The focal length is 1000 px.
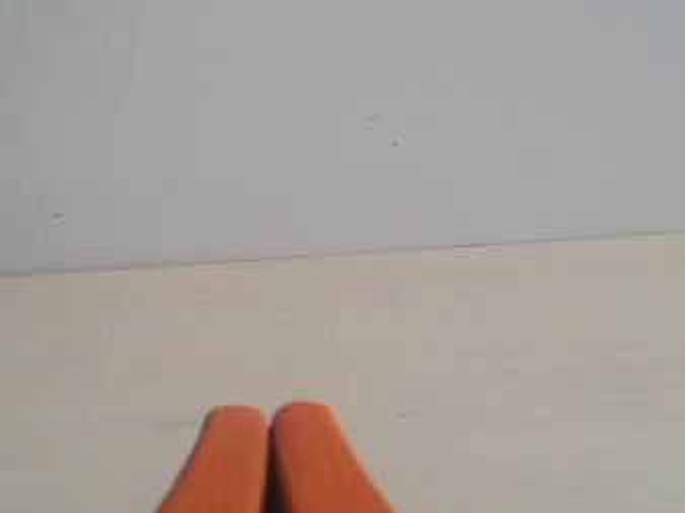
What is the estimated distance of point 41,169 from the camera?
57.2cm

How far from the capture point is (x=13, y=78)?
1.745ft

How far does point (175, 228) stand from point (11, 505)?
7.77 inches

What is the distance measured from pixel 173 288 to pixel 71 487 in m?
0.157

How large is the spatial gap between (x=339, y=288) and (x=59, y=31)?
0.225m

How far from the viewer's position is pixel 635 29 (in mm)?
553

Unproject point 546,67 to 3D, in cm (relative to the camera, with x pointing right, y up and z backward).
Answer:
(11.3, 10.5, -56.4)

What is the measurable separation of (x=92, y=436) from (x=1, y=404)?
5.9cm

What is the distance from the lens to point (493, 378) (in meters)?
0.553

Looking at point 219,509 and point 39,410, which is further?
point 39,410

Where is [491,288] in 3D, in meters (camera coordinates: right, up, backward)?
(0.089, -0.019, -0.613)

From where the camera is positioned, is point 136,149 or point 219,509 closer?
point 219,509

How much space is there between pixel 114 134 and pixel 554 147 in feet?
0.844

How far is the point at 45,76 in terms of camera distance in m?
0.533

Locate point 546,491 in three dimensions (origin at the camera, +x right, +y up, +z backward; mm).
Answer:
(95, -111, -493)

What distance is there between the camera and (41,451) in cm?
50.7

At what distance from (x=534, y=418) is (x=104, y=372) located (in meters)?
0.232

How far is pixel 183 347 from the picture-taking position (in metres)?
0.570

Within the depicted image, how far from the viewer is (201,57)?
536 millimetres

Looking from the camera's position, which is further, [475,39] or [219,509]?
[475,39]

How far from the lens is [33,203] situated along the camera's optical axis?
1.928 feet
